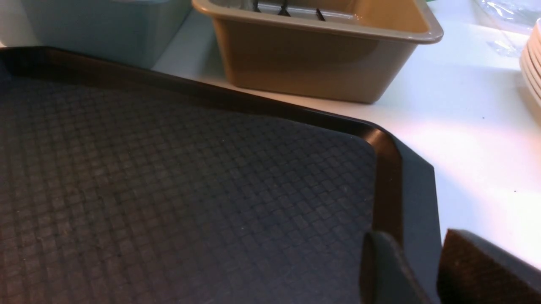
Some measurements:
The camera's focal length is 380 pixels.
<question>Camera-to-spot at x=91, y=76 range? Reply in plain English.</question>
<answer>Depth: 37.6 cm.</answer>
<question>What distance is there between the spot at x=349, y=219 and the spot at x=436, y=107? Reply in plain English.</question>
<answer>It comes to 21.2 cm.</answer>
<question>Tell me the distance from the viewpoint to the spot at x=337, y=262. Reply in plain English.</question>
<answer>The spot at x=337, y=262 sits about 25.1 cm away.</answer>
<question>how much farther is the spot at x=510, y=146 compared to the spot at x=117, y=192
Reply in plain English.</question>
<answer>10.8 cm farther.</answer>
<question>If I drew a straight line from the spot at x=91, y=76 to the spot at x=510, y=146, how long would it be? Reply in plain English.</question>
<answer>Best guess: 41.8 cm.</answer>
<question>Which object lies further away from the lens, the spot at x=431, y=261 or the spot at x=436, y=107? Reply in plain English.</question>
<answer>The spot at x=436, y=107 is the more distant one.</answer>
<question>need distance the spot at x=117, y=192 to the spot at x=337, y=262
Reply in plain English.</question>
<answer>About 16.1 cm apart.</answer>
